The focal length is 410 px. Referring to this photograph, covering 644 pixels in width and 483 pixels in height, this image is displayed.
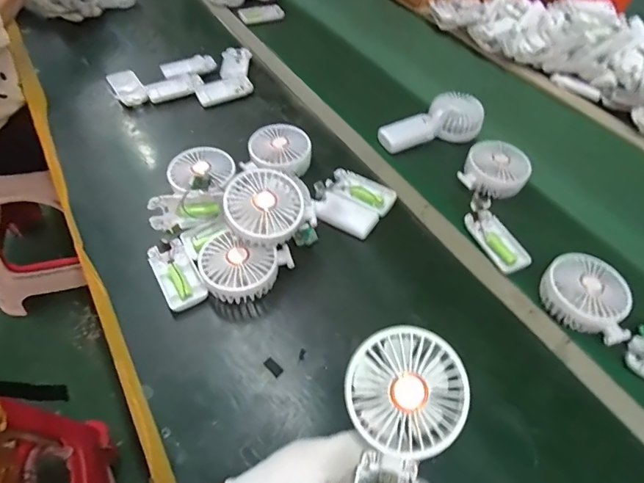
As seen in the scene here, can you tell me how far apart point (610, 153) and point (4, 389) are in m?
0.915

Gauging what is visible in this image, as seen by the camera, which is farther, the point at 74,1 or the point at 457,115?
the point at 74,1

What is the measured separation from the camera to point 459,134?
670 millimetres

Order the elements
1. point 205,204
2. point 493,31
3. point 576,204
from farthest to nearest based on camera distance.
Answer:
point 493,31 → point 576,204 → point 205,204

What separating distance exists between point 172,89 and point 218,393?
1.771ft

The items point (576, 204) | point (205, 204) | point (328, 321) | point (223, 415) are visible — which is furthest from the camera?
point (576, 204)

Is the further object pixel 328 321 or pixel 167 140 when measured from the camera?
pixel 167 140

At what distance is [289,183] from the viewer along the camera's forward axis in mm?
483

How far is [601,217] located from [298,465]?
0.582 metres

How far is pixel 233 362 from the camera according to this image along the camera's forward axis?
0.439 metres

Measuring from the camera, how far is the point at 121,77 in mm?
730

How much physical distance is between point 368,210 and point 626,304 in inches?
12.31

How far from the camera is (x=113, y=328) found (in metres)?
0.453

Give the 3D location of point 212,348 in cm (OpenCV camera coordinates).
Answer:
(-11.8, 11.6, 44.7)

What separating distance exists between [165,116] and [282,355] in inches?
18.98

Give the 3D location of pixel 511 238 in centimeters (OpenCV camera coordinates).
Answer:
(25.3, -0.3, 55.2)

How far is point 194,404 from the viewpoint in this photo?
1.361 feet

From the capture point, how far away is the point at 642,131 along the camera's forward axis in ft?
2.332

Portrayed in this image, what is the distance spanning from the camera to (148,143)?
2.146ft

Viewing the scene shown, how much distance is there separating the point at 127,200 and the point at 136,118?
0.203 meters

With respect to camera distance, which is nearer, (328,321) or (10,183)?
(328,321)

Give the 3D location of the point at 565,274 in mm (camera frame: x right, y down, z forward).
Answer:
(283, 38, 480)

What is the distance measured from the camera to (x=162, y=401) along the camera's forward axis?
16.27 inches
